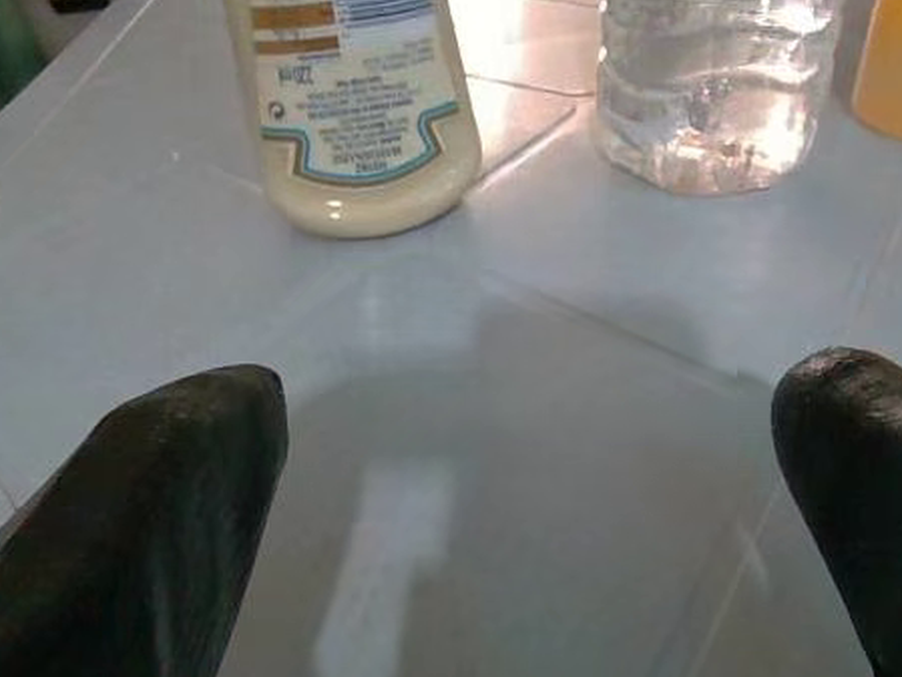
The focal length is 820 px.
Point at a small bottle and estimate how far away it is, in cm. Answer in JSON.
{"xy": [350, 43], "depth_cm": 17.6}
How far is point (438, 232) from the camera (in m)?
0.22
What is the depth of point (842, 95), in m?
0.28
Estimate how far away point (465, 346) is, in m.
0.18
